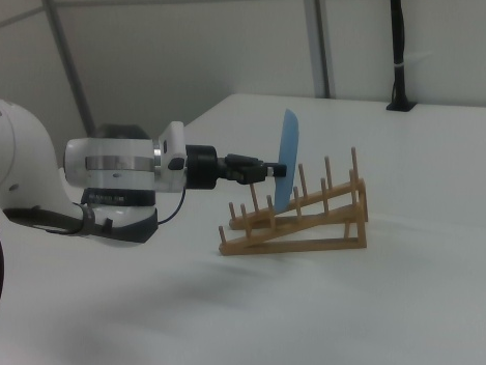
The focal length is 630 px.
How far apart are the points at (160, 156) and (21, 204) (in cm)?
29.8
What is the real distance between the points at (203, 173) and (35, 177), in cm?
34.7
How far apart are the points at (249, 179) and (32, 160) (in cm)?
39.9
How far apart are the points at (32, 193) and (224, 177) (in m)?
0.369
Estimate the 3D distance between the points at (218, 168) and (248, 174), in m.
0.051
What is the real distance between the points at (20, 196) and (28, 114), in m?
0.094
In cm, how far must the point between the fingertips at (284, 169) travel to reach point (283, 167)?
1.5
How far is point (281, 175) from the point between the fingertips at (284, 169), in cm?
1.5
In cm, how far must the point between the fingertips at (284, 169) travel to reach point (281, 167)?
1.7
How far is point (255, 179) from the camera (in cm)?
106.1
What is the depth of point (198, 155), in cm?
103.8
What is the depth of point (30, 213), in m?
0.752
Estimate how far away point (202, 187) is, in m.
1.060
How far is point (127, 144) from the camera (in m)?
0.903
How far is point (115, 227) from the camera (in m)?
0.886
